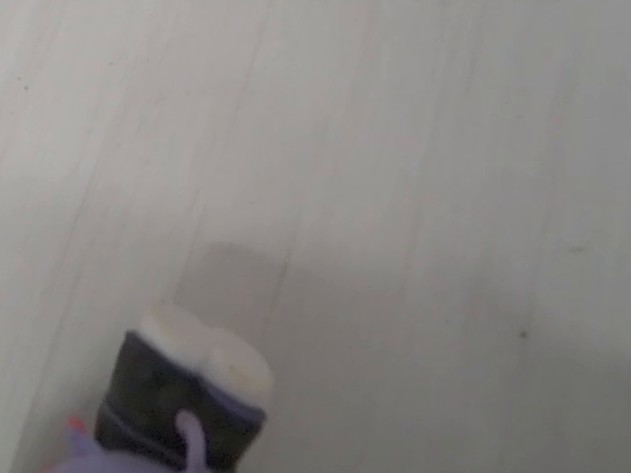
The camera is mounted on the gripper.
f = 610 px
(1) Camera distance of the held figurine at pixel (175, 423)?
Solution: 8.7 cm.
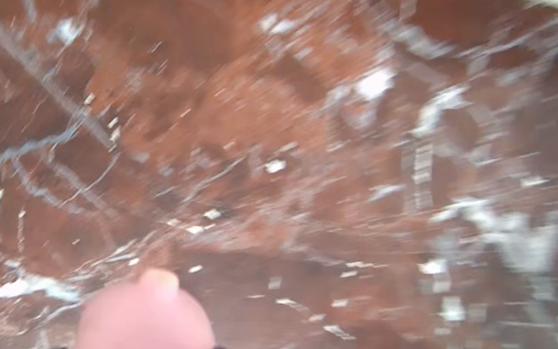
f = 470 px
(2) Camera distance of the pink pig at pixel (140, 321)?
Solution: 7.7 cm.
